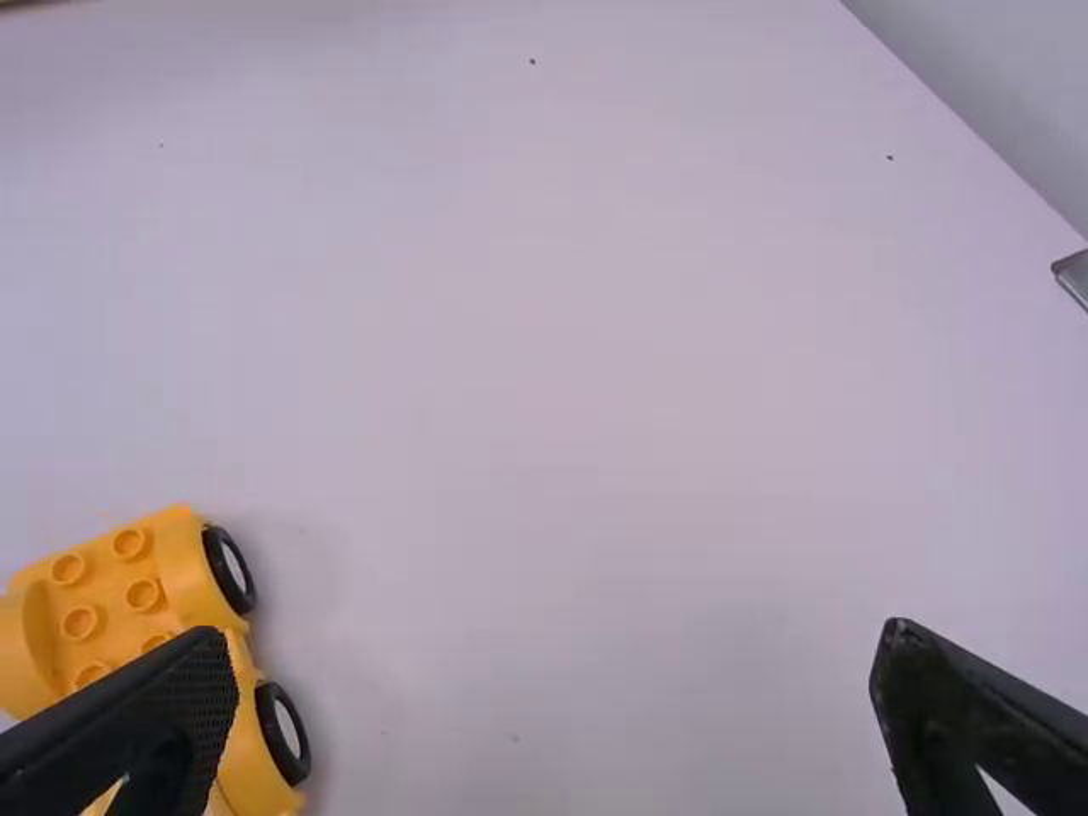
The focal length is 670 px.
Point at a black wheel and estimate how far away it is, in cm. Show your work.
Location: (277, 714)
Edge pixels: (265, 684), (302, 781)
Size in the image = sqrt((302 - 265)**2 + (781 - 684)**2) = 104 px
Physical size ~ 2.6 cm
Depth = focal length * physical size / size in the image = 670 * 2.6 / 104 = 16.8 cm
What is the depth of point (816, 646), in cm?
20.4
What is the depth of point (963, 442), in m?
0.241
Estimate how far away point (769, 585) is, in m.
0.212
